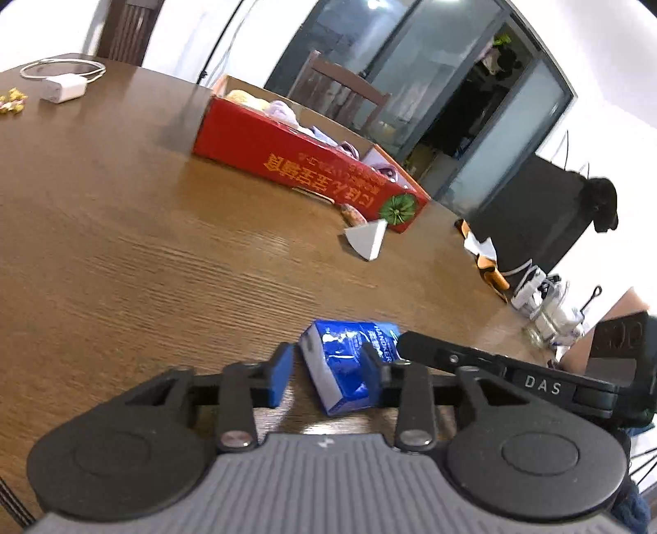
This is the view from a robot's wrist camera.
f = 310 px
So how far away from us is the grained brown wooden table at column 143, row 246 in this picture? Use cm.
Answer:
around 17.8 centimeters
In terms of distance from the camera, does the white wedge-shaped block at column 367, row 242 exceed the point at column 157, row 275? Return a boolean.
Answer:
true
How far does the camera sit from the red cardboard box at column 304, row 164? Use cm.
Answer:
around 34.3 centimeters
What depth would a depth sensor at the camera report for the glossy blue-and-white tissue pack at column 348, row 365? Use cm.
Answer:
around 15.5 centimeters
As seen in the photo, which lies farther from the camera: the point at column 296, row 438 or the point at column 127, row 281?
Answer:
the point at column 127, row 281
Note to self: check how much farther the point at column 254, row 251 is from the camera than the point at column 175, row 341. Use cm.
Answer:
around 9.3 centimeters
